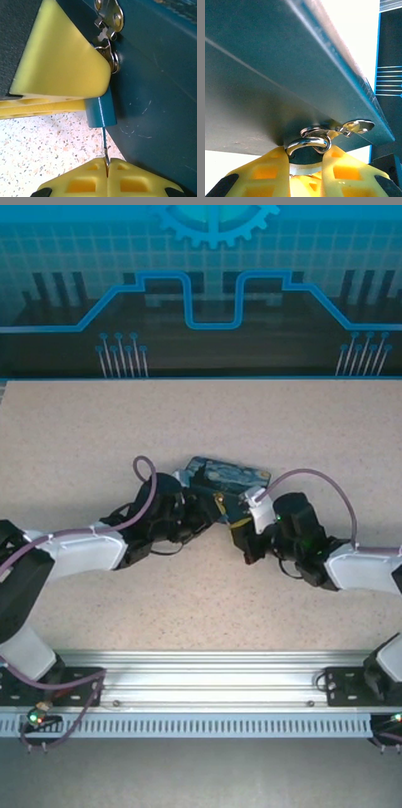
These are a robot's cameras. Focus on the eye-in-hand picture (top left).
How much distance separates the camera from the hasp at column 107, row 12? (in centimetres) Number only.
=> 6.9
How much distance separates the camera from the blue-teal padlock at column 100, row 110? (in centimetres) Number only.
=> 8.0
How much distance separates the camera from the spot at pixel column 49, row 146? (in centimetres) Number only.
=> 18.5
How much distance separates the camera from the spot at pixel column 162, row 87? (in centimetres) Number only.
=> 6.0
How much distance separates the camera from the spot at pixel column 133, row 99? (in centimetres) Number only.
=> 7.9
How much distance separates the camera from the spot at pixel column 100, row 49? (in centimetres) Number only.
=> 8.4
